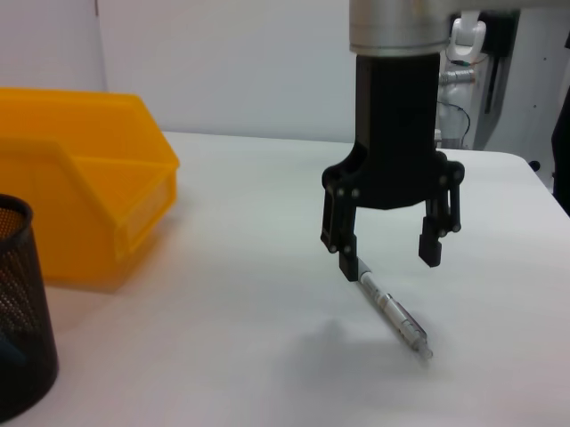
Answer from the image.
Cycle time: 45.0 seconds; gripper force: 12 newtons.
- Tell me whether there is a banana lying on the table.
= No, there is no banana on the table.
- Guess how far the spot at column 191, row 107 is from the lens. (Unit: centimetres) Leave out the unit.
= 80.9
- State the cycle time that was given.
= The cycle time is 45.0 seconds.
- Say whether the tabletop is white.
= Yes, it's white.
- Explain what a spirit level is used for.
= A spirit level is used to check whether a surface is perfectly horizontal or vertical.
- How far is the yellow bin at column 80, row 178 from where the picture was taken in centimetres? Leave out the unit.
= 37.4
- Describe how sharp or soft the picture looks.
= The picture looks somewhat soft and slightly blurry.
